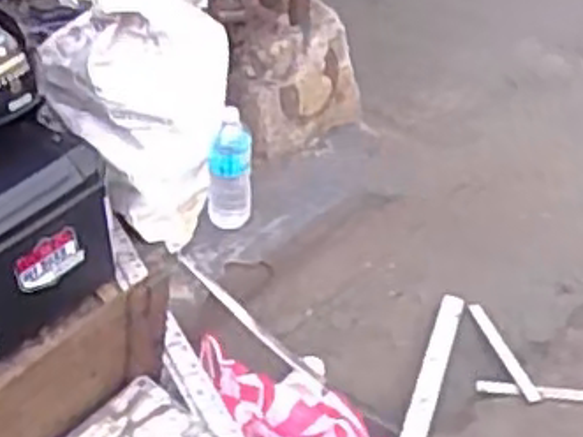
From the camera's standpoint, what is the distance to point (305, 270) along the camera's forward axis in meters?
1.970

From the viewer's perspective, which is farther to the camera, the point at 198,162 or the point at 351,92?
the point at 351,92

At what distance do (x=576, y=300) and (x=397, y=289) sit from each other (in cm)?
32.8

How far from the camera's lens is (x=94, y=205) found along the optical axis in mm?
1603

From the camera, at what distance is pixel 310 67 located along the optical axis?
2.008 m

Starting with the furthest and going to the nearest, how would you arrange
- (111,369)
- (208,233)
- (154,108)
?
(208,233), (154,108), (111,369)

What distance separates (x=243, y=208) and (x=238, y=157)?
14.1cm

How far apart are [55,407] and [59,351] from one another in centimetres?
8.8

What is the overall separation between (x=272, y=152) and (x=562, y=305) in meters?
0.616

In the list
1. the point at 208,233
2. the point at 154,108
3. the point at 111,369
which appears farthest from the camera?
the point at 208,233

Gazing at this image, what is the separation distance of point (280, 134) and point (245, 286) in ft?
1.038

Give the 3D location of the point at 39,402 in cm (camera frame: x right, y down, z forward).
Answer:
(-35.0, 25.6, 142.0)

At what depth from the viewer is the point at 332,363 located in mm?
1919

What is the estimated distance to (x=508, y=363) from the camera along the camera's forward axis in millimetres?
1778

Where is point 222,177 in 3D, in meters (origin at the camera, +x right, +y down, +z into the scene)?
(-0.123, -0.074, 1.850)

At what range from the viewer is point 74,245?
1.600 meters

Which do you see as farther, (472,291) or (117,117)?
(472,291)

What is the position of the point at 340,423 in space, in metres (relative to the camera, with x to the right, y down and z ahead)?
(0.079, 0.328, 1.662)

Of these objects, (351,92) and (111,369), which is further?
(351,92)

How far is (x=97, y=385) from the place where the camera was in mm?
1552

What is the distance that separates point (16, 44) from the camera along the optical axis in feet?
4.765

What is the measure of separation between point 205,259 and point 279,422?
338 millimetres

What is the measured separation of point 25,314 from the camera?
1.615m
